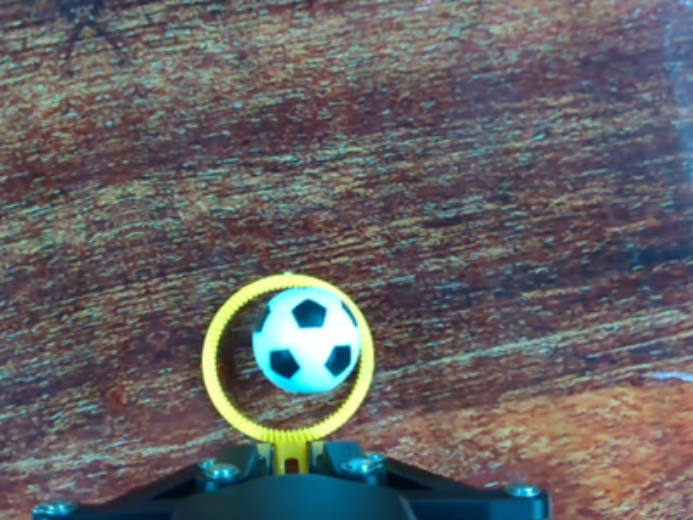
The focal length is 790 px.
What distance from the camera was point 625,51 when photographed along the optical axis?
11.11 inches

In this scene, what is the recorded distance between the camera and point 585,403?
0.28 m

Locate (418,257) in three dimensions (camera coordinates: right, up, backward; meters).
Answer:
(0.025, 0.001, -0.276)

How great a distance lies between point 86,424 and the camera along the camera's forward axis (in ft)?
0.87

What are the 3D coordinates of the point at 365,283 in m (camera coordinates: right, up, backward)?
(0.007, -0.008, -0.274)

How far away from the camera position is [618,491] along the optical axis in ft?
0.95

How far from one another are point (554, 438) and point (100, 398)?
0.521 feet

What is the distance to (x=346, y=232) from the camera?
0.27 metres

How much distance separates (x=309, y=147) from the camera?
27.0 cm

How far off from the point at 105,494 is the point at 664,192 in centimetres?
22.1

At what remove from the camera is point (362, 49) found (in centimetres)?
27.1

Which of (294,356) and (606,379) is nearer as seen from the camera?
(294,356)

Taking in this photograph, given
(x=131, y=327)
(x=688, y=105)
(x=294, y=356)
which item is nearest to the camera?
(x=294, y=356)

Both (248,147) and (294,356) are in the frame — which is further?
(248,147)

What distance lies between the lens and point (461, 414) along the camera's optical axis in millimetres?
280

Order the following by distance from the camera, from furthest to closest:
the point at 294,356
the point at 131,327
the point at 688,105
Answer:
the point at 688,105
the point at 131,327
the point at 294,356

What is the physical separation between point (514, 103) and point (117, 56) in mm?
137

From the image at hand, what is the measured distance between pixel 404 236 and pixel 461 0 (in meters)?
0.08

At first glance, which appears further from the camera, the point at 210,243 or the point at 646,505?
the point at 646,505

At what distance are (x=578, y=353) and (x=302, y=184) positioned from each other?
11.4 cm

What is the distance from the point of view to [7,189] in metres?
0.26

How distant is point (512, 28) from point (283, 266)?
4.48 inches

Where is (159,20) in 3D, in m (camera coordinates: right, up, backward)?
(-0.063, 0.081, -0.262)
